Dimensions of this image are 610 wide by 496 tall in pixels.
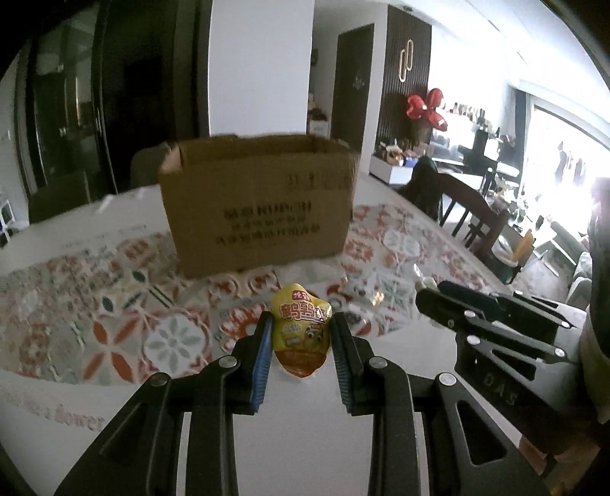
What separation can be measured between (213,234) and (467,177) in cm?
350.2

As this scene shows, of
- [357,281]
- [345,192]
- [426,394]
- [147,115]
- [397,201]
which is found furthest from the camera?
[147,115]

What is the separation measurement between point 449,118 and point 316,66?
7.607ft

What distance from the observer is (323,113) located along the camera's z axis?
3211mm

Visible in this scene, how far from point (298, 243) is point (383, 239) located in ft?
0.550

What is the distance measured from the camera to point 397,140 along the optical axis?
2329mm

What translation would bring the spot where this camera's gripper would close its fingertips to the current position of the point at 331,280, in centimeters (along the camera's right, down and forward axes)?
(3.8, -0.7, 17.8)

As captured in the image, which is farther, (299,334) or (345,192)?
(345,192)

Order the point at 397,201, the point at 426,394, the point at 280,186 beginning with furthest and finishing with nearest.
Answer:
the point at 397,201 → the point at 280,186 → the point at 426,394

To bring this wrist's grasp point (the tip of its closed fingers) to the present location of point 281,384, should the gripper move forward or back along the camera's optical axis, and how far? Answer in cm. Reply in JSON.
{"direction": "forward", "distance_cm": 6.5}

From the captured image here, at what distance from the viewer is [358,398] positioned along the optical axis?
0.064 metres

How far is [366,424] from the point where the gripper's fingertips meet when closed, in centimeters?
12.9

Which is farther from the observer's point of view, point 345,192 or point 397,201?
point 397,201

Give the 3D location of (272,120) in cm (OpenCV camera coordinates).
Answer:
(-18.0, -83.4, 122.9)

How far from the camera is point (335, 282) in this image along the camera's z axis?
30.5 cm

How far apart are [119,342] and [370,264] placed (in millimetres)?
356

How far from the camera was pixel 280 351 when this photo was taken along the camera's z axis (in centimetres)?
11.1

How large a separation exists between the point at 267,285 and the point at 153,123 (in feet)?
5.006

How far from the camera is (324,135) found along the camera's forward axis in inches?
128.05

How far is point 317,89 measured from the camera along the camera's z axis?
124.05 inches

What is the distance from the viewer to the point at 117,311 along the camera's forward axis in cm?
23.5

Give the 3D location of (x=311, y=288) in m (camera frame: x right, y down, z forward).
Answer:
(0.011, 0.036, 0.295)

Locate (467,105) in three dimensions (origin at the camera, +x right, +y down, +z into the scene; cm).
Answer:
(235.2, -219.5, 215.6)

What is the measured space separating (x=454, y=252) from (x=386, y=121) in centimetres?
244.4

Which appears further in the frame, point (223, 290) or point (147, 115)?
point (147, 115)

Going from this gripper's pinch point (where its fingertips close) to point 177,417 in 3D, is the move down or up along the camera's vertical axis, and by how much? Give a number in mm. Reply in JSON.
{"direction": "down", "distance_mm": 19}

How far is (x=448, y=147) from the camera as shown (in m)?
2.512
